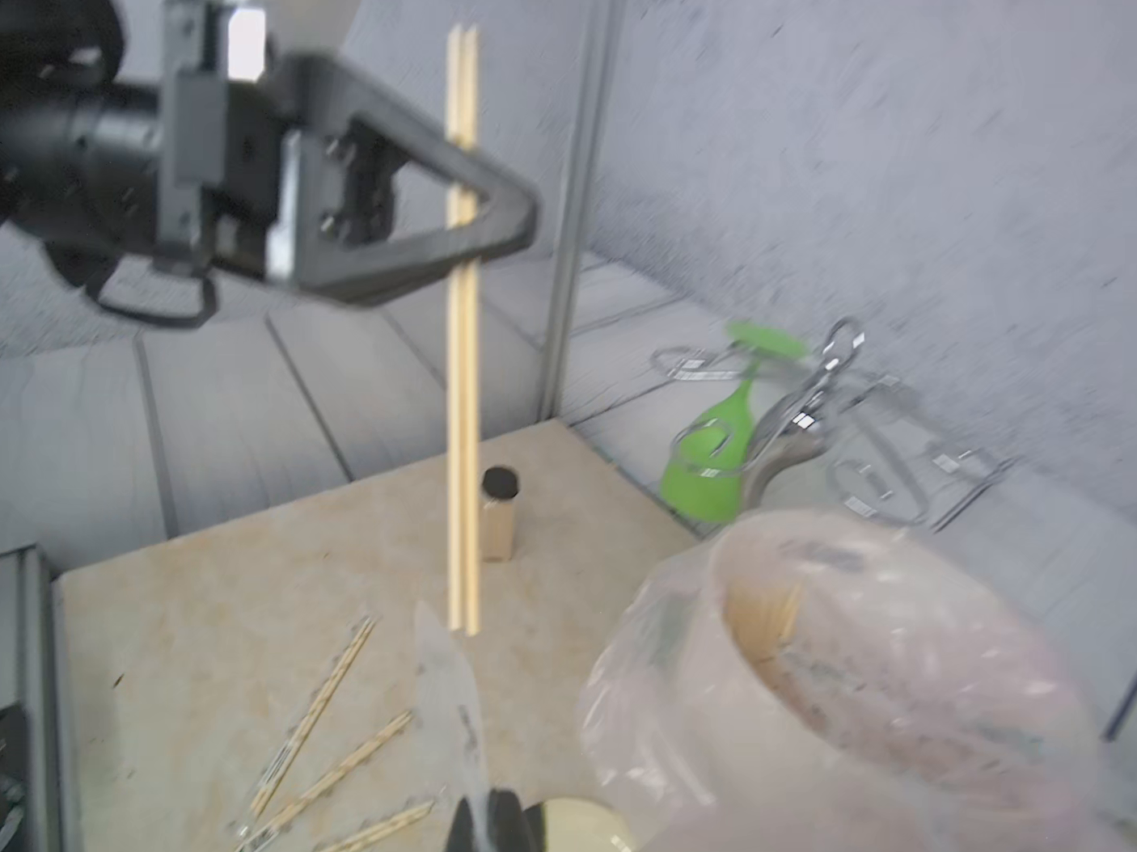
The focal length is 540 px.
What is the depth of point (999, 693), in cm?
30.6
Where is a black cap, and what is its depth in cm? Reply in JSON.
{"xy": [498, 482], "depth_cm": 59.7}
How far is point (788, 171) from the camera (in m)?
0.545
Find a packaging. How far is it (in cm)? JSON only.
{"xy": [805, 762], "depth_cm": 25.8}
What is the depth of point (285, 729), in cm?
47.8
